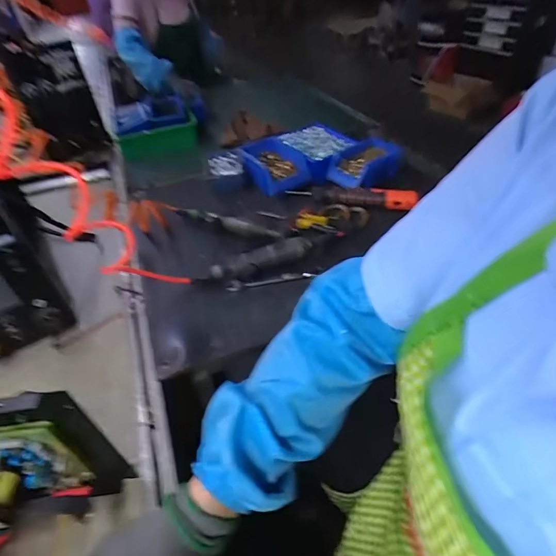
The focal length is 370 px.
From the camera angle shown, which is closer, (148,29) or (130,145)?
(130,145)

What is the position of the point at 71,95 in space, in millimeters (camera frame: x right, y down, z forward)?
(-614, -543, 1114)

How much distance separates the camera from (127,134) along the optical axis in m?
1.075

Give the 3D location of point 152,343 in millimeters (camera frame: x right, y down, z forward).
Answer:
(-202, 106, 601)

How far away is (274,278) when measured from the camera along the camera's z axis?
2.224 ft

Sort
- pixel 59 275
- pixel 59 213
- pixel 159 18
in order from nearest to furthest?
pixel 59 275
pixel 59 213
pixel 159 18

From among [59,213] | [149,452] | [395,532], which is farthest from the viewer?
[59,213]

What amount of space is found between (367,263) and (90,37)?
266.4 cm

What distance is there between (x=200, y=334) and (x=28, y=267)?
275 mm

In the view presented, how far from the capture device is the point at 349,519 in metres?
0.480

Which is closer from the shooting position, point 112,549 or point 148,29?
point 112,549

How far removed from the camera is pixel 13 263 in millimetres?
543

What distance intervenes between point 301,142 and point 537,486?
0.914 meters

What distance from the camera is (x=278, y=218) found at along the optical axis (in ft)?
2.559

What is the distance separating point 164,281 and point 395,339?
1.570ft

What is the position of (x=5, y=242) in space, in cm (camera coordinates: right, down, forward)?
(-37.8, -5.0, 51.9)

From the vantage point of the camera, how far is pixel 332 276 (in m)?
0.339

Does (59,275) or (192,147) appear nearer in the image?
(59,275)

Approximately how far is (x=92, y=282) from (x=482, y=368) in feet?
2.869

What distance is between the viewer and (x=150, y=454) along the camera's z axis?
1.548 ft

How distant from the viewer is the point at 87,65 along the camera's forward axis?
2024mm

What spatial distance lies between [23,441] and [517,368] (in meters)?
0.398

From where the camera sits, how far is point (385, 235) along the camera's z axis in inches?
13.59
